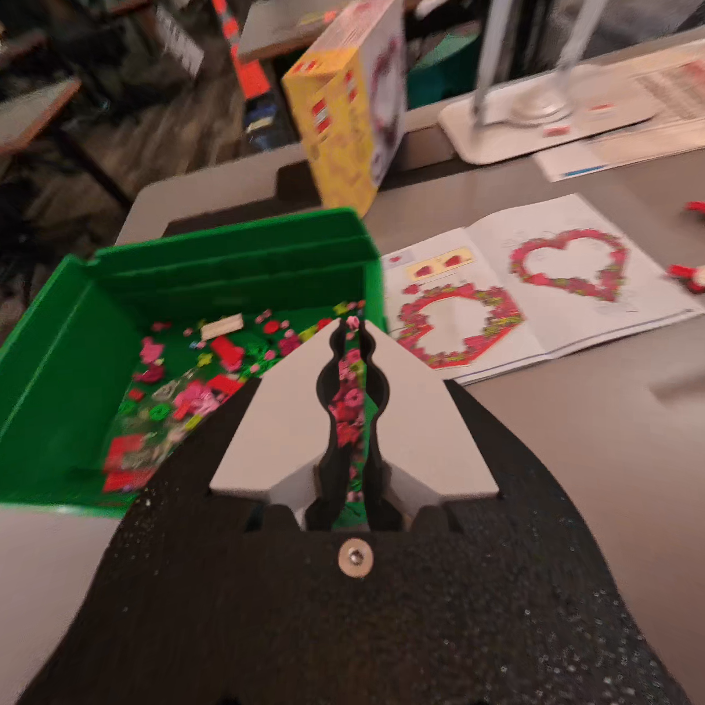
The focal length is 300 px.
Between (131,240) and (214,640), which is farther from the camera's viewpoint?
(131,240)

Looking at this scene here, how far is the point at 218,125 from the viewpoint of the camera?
2.59 meters

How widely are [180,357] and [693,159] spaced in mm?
578

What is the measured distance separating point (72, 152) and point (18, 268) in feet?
2.90

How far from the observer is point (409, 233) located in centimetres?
34.2

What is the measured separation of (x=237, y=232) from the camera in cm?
24.6

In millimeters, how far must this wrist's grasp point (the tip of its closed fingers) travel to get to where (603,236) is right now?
292

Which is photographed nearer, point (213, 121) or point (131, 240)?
point (131, 240)

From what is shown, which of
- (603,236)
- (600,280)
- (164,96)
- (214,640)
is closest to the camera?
(214,640)

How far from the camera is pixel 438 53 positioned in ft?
5.73

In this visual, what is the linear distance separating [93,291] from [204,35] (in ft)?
19.44

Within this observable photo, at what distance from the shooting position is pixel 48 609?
9.06 inches

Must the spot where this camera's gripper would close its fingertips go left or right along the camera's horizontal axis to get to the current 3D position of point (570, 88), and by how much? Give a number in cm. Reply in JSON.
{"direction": "right", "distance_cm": 29.5}

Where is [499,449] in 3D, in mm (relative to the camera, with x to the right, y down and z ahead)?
(36, 24, 73)

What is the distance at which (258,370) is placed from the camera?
0.29m

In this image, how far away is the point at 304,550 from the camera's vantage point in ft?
0.17

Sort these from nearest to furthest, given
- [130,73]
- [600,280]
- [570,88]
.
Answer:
[600,280] → [570,88] → [130,73]

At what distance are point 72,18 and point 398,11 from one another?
4.15 meters

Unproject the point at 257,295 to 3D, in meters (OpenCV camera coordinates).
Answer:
(-0.097, -0.059, 0.305)

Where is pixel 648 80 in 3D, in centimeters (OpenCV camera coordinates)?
(38.2, -35.1, 38.1)

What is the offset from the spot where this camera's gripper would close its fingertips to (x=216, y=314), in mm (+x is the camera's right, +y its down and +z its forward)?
(-154, -28, 182)

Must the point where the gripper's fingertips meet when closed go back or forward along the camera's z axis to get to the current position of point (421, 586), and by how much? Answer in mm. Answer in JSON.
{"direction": "back", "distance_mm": 106}

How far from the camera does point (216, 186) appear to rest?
0.49m

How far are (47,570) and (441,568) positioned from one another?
0.36 meters

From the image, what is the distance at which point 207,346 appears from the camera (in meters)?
0.32

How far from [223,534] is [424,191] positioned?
41.1 centimetres

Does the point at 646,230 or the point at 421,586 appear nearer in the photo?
the point at 421,586
